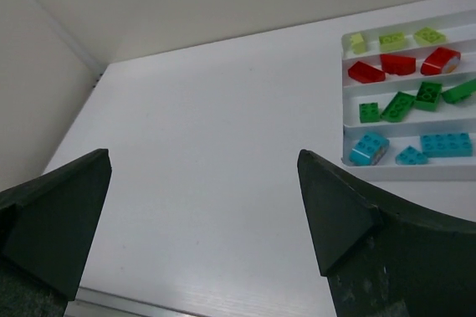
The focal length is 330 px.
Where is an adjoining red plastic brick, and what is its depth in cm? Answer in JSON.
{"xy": [361, 71], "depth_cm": 64.6}
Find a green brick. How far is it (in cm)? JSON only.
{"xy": [401, 104], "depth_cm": 57.1}
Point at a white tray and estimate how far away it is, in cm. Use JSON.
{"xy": [451, 117], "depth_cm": 53.5}
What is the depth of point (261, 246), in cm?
53.6
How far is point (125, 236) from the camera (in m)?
0.66
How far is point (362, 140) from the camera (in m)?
0.54
